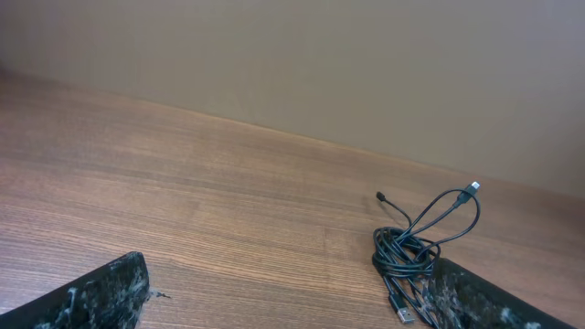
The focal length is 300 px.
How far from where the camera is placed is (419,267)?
33.0cm

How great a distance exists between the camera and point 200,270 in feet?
0.95

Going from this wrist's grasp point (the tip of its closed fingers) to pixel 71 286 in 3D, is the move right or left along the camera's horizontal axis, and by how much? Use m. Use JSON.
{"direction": "left", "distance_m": 0.050}

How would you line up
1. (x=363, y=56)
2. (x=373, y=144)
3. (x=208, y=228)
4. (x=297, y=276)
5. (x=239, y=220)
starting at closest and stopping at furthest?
(x=297, y=276) → (x=208, y=228) → (x=239, y=220) → (x=363, y=56) → (x=373, y=144)

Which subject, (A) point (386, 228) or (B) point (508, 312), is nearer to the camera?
(B) point (508, 312)

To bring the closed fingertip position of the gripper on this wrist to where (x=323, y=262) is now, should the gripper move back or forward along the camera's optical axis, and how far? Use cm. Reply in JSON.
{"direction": "forward", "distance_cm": 24.1}

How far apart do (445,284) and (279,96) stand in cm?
54.5

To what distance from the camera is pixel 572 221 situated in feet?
1.90

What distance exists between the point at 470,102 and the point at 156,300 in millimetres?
631

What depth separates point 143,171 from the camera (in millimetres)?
403

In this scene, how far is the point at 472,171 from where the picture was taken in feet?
2.21

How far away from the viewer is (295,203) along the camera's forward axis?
42.1cm

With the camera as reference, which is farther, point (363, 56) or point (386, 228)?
point (363, 56)

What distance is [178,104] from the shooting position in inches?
24.09

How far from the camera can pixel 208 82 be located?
587mm

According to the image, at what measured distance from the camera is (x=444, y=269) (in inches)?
3.46

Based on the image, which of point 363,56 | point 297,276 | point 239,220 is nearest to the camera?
point 297,276

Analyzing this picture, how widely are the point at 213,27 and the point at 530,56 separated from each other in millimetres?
587

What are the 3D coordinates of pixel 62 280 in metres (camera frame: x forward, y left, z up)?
(0.250, 0.197, -0.098)

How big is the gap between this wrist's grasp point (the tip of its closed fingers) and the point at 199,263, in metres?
0.23

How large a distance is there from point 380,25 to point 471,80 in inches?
8.38

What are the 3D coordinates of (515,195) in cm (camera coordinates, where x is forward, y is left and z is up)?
(62.4, -47.1, -6.3)

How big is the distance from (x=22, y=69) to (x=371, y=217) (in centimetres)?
71.6

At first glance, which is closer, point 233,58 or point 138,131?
point 138,131

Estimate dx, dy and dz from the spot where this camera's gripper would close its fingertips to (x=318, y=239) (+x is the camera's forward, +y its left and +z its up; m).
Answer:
(0.270, -0.032, -0.058)

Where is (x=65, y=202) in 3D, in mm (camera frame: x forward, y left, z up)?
(323, 251, -41)

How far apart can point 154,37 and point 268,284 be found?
493 mm
